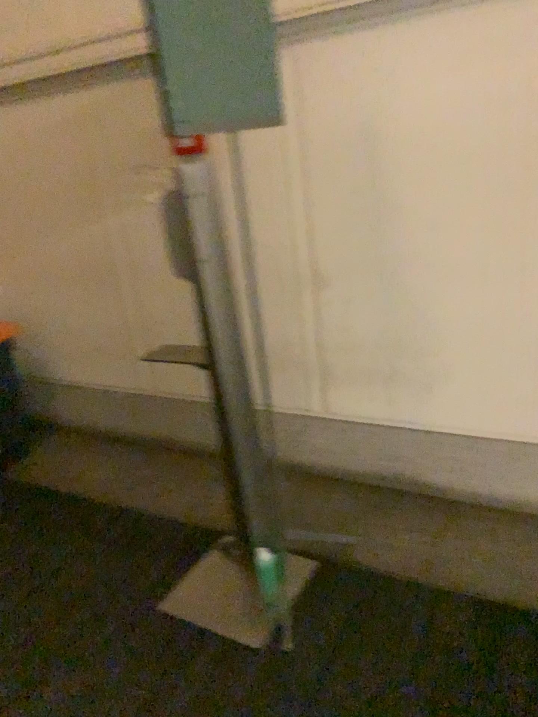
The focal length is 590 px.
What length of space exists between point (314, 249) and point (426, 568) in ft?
3.88

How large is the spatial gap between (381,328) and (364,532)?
750 mm

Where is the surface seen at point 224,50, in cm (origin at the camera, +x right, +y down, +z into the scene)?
(-10, -70, 138)

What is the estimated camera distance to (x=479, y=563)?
1.93m

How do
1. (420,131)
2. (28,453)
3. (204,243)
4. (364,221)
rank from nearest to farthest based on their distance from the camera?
(204,243), (420,131), (364,221), (28,453)

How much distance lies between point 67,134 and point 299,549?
2004 millimetres

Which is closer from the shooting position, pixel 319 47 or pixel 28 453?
pixel 319 47

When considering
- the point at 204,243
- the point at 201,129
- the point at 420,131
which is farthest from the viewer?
the point at 420,131

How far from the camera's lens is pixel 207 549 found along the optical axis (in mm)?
2168

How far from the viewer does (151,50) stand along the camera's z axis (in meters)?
2.22

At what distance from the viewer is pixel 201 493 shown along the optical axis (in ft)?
8.32

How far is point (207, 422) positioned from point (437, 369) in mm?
1177

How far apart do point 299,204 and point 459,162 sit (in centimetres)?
58

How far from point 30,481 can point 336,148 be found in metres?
2.03

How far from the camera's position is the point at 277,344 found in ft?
8.01

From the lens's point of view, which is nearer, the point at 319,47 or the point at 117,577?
the point at 319,47

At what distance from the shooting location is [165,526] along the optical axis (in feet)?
7.65

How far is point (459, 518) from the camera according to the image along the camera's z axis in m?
2.16

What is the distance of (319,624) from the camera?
1771 millimetres

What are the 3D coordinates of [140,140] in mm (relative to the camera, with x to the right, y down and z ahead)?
(-526, -868, 2430)

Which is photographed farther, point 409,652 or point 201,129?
point 409,652

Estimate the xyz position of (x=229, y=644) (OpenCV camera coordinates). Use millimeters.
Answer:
(-112, 868, 1744)

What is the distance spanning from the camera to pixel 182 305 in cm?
263
